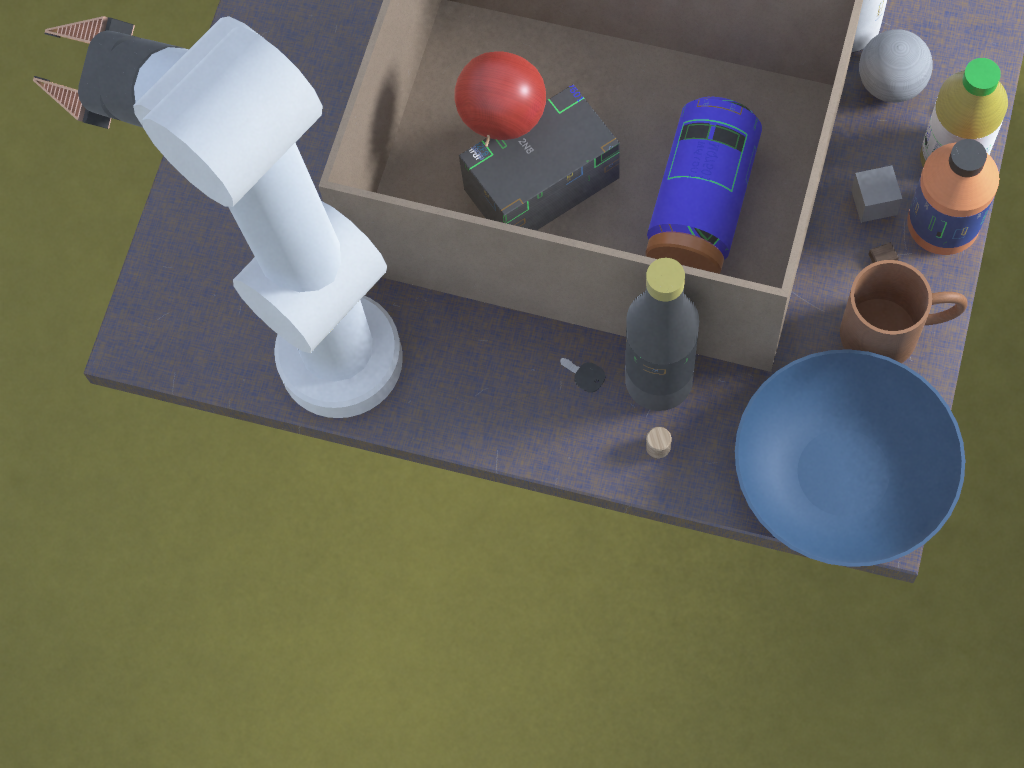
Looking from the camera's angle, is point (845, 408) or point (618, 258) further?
point (845, 408)

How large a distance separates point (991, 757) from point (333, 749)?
82.7cm

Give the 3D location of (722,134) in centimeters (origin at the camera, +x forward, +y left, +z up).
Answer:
(171.4, -18.7, 22.2)

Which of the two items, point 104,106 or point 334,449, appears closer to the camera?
point 104,106

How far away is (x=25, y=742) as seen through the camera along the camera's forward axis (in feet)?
8.120

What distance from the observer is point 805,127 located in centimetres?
179.5

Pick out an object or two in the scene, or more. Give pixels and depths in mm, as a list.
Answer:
- jar (704,183): 1698 mm

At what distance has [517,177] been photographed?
5.618ft

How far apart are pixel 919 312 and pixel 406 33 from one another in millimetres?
525

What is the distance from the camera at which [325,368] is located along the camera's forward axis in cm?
166.7

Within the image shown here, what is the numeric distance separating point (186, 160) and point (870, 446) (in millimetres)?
677

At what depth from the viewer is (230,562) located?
8.350 feet

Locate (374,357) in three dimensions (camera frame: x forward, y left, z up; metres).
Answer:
(1.702, 0.121, 0.023)

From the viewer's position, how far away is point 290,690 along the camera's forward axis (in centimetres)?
248.2

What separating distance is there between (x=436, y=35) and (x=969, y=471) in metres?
1.065

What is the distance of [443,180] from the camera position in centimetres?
179.5

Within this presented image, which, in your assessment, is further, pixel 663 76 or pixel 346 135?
pixel 663 76

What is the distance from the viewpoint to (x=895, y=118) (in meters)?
1.797
